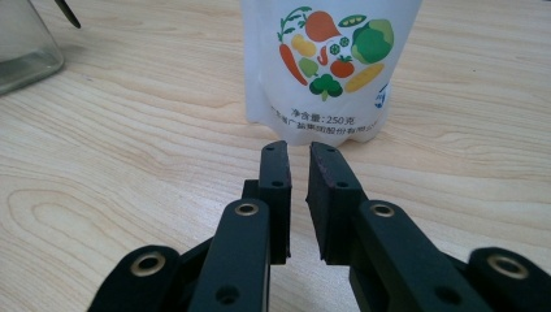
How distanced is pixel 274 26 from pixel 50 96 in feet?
0.685

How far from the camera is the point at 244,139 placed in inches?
7.43

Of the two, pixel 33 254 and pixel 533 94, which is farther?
pixel 533 94

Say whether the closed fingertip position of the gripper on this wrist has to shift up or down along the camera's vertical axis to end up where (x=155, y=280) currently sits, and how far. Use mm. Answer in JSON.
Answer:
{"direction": "down", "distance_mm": 17}

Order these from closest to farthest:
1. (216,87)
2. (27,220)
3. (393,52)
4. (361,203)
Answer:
(361,203), (393,52), (27,220), (216,87)

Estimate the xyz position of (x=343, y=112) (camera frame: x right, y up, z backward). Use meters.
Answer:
(0.037, 0.023, -0.152)

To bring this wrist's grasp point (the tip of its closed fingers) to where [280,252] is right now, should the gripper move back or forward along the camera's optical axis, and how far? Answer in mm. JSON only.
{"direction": "back", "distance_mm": 32}

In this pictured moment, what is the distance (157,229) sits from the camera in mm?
144

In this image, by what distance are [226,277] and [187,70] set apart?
0.773 feet

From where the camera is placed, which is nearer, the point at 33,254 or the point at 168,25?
the point at 33,254

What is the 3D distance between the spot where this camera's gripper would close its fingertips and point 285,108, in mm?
62

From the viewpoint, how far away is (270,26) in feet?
0.456

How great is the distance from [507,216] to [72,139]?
0.267 m

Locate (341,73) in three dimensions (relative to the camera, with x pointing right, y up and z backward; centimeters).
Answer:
(3.2, 4.0, -13.6)

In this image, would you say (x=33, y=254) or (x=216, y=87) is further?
(x=216, y=87)

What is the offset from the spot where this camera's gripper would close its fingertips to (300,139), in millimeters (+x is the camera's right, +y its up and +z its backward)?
(7, 17, -64)

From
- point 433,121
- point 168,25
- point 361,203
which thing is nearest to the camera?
point 361,203

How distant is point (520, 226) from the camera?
0.139 meters

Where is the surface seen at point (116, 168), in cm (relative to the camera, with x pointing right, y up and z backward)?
(-9.8, -0.8, -17.4)

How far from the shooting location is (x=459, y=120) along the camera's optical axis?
0.645ft

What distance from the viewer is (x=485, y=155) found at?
173 millimetres

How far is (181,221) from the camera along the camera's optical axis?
0.147 m

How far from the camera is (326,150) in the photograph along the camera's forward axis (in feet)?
0.323

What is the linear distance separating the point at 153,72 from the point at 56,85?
83 mm

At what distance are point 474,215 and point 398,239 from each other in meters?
0.115

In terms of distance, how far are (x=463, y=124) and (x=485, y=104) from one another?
34 millimetres

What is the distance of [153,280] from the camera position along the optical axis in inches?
2.08
